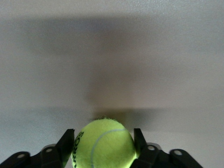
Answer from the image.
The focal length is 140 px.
shallower of the surface at (x=210, y=115) and the surface at (x=129, y=27) = surface at (x=129, y=27)
the ball at pixel (x=105, y=145) distance to camera (m) = 0.118
lens-to-surface at (x=13, y=51) distance (m) = 0.133
depth to the surface at (x=210, y=46) (m) = 0.117
dist the surface at (x=7, y=92) to the surface at (x=13, y=51) (m) = 0.054
sensor-to-surface at (x=145, y=70) distance (m) = 0.132
